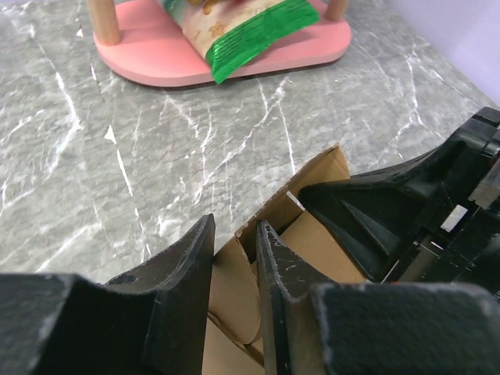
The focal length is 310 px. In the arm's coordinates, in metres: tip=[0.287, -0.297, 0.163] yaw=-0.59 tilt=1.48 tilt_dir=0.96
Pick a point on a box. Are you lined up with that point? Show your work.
Box: at (228, 302)
Spot straight below the gripper: (209, 302)
Error right in the picture ≈ 0.002 m
Error up in the picture ≈ -0.028 m
Picture right, in the arm's axes = (cos(yaw), sin(yaw)) = (cos(-0.59), sin(-0.59)) = (0.831, -0.556)
Picture up, in the arm's axes = (-sin(yaw), cos(yaw)) = (0.556, 0.831)
Move = error right × picture right + error up × picture up = 0.002 × (0.831, -0.556) + (-0.028) × (0.556, 0.831) = (-0.014, -0.024) m
Target = tip + move = (0.287, -0.297) + (-0.014, -0.024) = (0.273, -0.321) m
Distance to move = √((-0.014)² + (-0.024)²) = 0.028 m
Lined up (within 0.02 m)? 0.028 ≥ 0.02, so no
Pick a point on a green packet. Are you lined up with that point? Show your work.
Green packet: at (228, 31)
Spot straight below the gripper: (209, 302)
Error right in the picture ≈ -0.010 m (measured in the arm's xy plane; from this camera angle, the point appears right of the landing spot)
Error up in the picture ≈ 0.287 m
Picture right, in the arm's axes = (cos(yaw), sin(yaw)) = (cos(-0.59), sin(-0.59)) = (0.831, -0.556)
Picture up, in the arm's axes = (-sin(yaw), cos(yaw)) = (0.556, 0.831)
Move = error right × picture right + error up × picture up = -0.010 × (0.831, -0.556) + 0.287 × (0.556, 0.831) = (0.151, 0.244) m
Target = tip + move = (0.287, -0.297) + (0.151, 0.244) = (0.438, -0.053) m
Distance to move = √(0.151² + 0.244²) = 0.287 m
Lined up (within 0.02 m)? 0.287 ≥ 0.02, so no
